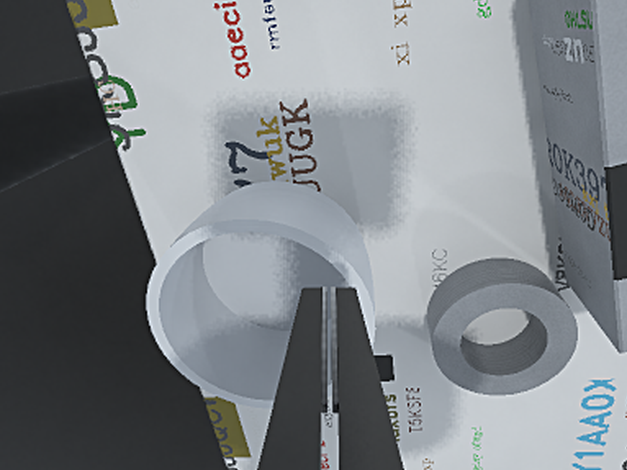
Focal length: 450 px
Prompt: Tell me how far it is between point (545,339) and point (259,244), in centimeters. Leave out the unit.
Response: 11.5

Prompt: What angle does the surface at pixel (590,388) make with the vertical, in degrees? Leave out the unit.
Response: 90

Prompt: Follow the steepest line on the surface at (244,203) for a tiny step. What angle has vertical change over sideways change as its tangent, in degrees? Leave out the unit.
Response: 88

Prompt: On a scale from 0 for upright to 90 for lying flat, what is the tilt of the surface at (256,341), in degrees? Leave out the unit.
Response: 5

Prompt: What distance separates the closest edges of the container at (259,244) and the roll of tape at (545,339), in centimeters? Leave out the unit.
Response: 2.6

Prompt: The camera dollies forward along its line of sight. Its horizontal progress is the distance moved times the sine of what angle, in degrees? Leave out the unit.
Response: 26

